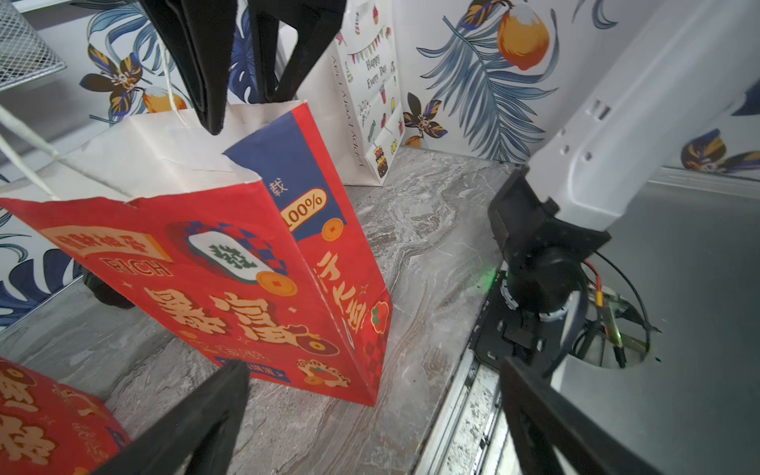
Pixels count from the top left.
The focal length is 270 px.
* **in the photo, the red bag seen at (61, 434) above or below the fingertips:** below
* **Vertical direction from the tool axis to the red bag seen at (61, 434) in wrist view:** down
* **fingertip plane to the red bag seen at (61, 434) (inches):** 3
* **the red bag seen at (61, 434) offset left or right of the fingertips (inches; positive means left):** 11
